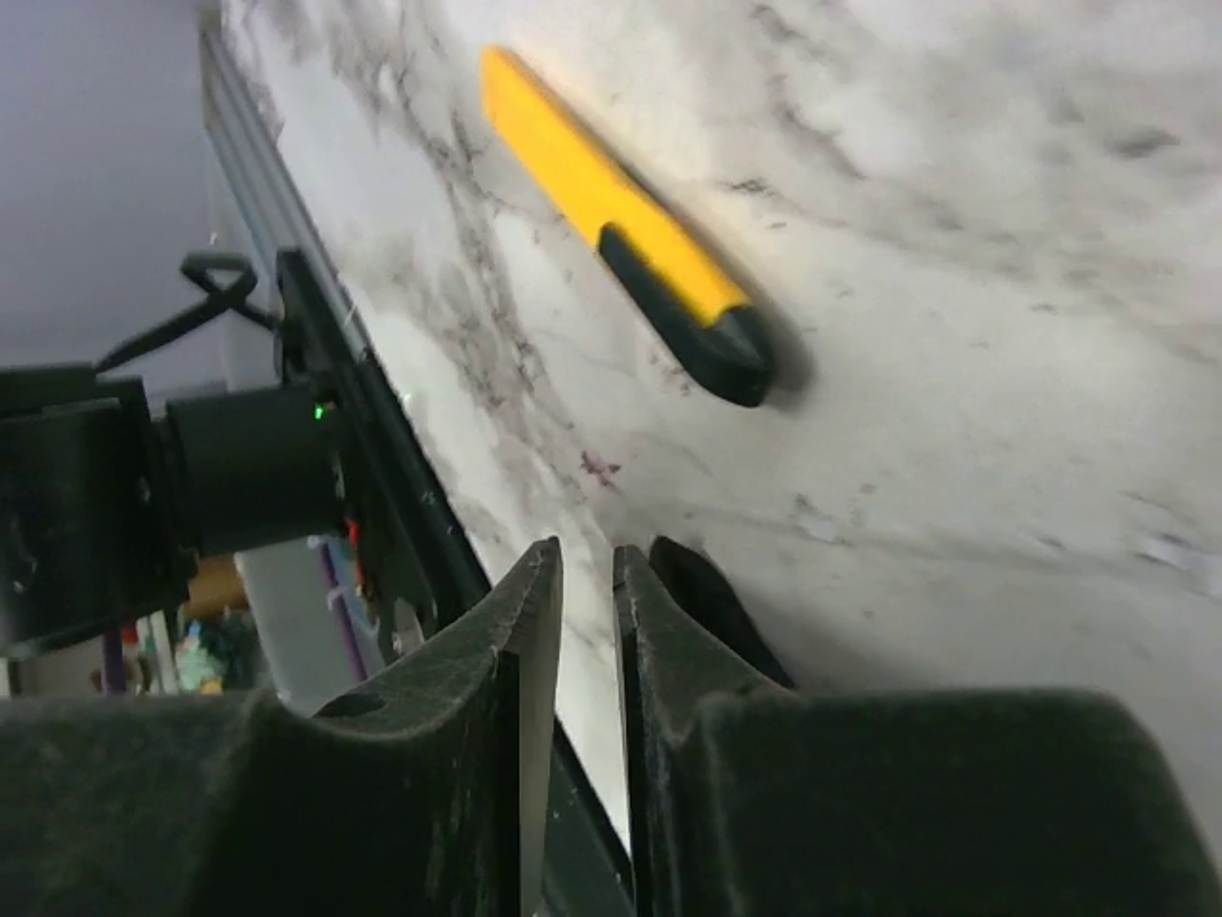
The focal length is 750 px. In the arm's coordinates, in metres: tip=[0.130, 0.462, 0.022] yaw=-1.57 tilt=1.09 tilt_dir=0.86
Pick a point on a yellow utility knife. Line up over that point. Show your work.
Yellow utility knife: at (701, 314)
Where the gripper would land: (628, 551)
Error right in the picture ≈ 0.038 m
Error up in the picture ≈ 0.050 m
Picture right, in the arm's axes = (cos(yaw), sin(yaw)) = (cos(-1.57), sin(-1.57)) = (0.001, -1.000)
Picture up, in the arm's axes = (-sin(yaw), cos(yaw)) = (1.000, 0.001)
Move = error right · picture right + error up · picture up = 0.038 · (0.001, -1.000) + 0.050 · (1.000, 0.001) = (0.050, -0.038) m
Goal = tip + move = (0.130, 0.462) + (0.050, -0.038) = (0.180, 0.424) m
Distance to move = √(0.050² + (-0.038)²) = 0.063 m
Lined up to begin with (within 0.02 m)? 0.063 ≥ 0.02, so no
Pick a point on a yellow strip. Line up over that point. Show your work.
Yellow strip: at (579, 176)
Where the gripper would land: (628, 551)
Error right in the picture ≈ 0.006 m (as if seen from straight overhead; perspective puts the point's pixel left of the landing spot)
Error up in the picture ≈ 0.071 m
Picture right, in the arm's axes = (cos(yaw), sin(yaw)) = (cos(-1.57), sin(-1.57)) = (0.001, -1.000)
Picture up, in the arm's axes = (-sin(yaw), cos(yaw)) = (1.000, 0.001)
Move = error right · picture right + error up · picture up = 0.006 · (0.001, -1.000) + 0.071 · (1.000, 0.001) = (0.071, -0.006) m
Goal = tip + move = (0.130, 0.462) + (0.071, -0.006) = (0.201, 0.456) m
Distance to move = √(0.071² + (-0.006)²) = 0.071 m
Lined up to begin with (within 0.02 m)? 0.071 ≥ 0.02, so no
